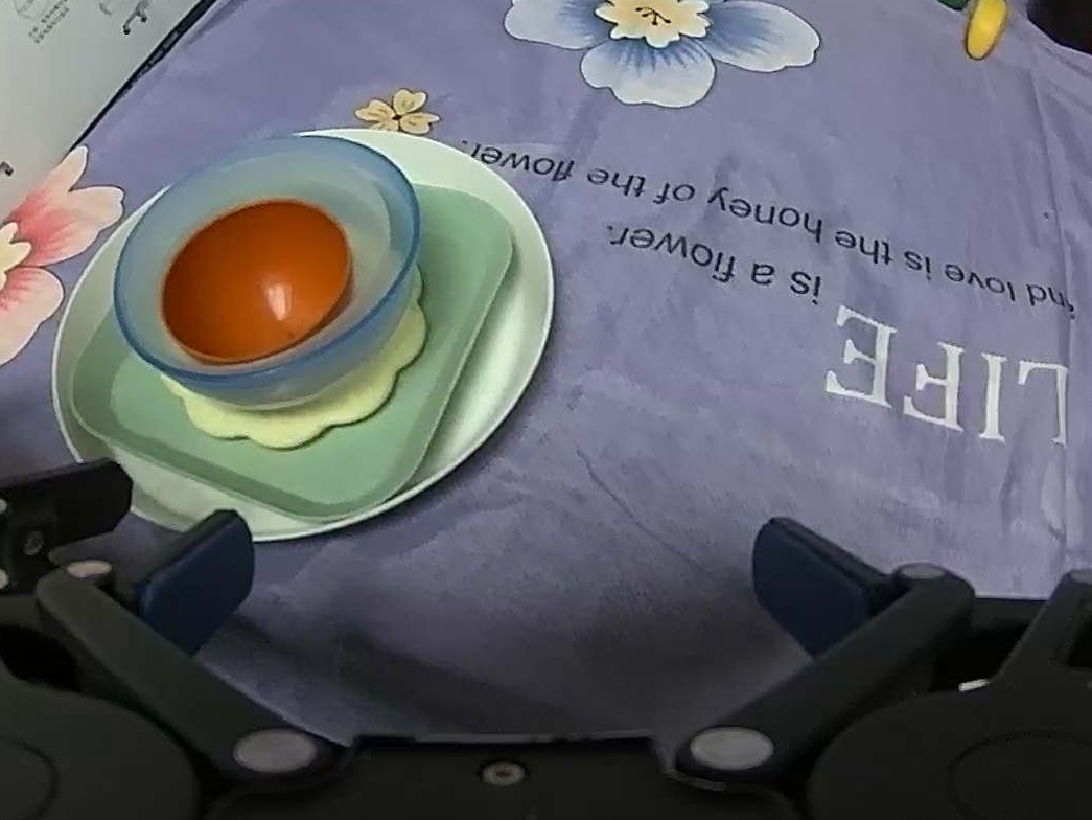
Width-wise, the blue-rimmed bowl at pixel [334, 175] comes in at 10.0 centimeters.
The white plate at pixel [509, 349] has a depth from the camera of 25.4 centimeters.
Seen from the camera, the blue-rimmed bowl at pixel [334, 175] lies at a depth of 25.4 centimeters.
